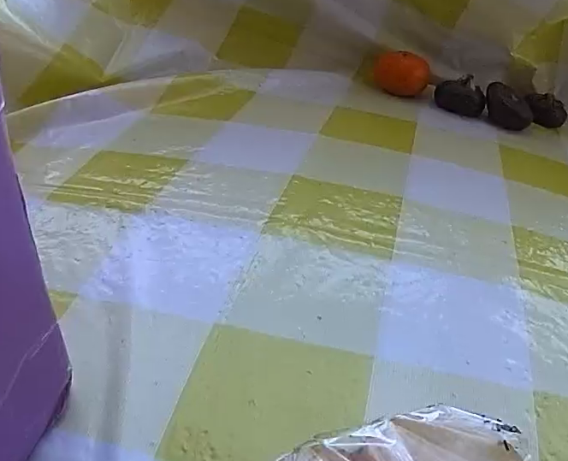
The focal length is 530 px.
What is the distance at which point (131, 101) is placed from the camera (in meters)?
0.339

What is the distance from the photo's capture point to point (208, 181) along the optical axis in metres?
0.263

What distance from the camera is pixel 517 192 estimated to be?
28.3 cm

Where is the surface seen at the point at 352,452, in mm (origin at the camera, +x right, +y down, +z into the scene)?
(13, 44, 97)

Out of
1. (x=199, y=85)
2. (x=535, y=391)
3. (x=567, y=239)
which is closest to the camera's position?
(x=535, y=391)

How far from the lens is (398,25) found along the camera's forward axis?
16.17 inches

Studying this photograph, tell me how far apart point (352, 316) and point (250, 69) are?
26.6cm

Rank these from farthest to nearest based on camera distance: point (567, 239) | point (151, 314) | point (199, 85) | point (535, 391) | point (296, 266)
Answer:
point (199, 85) → point (567, 239) → point (296, 266) → point (151, 314) → point (535, 391)

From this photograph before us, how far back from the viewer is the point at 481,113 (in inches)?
14.95

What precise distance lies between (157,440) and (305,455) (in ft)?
0.199

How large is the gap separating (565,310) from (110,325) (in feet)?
0.598

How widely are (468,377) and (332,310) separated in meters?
0.054

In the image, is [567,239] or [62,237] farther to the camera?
[567,239]

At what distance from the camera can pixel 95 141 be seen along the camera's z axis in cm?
30.0

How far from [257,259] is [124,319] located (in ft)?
0.194

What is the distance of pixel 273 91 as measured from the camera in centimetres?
37.6

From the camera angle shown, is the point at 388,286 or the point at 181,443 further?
the point at 388,286

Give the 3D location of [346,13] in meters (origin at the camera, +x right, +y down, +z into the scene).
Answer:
(0.042, -0.182, 0.412)

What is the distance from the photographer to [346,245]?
0.224 metres

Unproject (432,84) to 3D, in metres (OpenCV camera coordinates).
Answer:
(0.117, -0.128, 0.423)

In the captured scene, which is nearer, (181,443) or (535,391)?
(181,443)

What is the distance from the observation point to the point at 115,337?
174mm

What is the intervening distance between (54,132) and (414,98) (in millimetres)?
259
